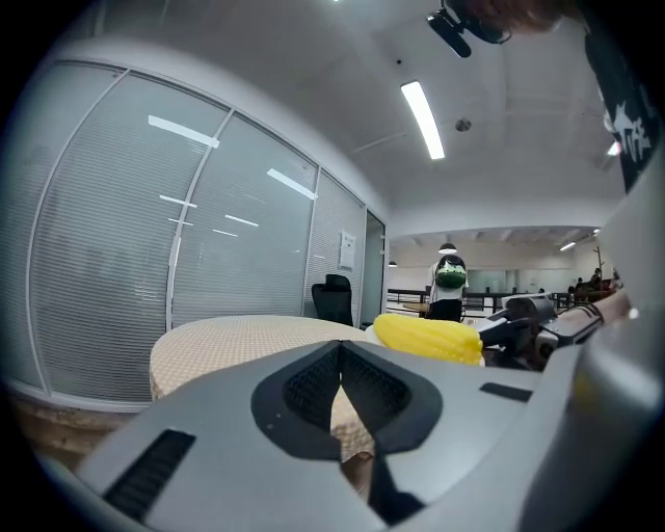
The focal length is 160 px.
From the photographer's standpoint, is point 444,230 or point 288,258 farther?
point 444,230

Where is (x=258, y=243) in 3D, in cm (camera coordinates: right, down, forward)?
(-58.7, -16.9, 113.3)

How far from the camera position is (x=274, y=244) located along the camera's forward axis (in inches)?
48.92

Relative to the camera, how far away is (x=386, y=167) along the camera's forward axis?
2775 mm

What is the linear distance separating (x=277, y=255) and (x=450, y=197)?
3104 mm

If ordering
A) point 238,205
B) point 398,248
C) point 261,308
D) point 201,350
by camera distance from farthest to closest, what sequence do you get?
1. point 398,248
2. point 261,308
3. point 238,205
4. point 201,350

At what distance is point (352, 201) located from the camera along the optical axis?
2159 mm

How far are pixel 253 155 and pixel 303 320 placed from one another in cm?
136.3

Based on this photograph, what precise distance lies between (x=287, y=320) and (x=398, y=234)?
2.76 m

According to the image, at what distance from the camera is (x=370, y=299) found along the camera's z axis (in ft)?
9.18

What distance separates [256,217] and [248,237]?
0.17 m

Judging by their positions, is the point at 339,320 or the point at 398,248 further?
the point at 398,248

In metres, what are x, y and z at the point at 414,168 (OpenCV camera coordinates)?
(1.582, -1.927, 2.637)

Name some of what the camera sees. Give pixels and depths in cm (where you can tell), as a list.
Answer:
- corn (428, 340)
- table (229, 342): 51.9 cm

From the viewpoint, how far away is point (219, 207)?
35.40 inches

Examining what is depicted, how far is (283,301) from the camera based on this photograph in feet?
4.25

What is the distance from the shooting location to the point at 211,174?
0.83 metres

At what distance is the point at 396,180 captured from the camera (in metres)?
3.10
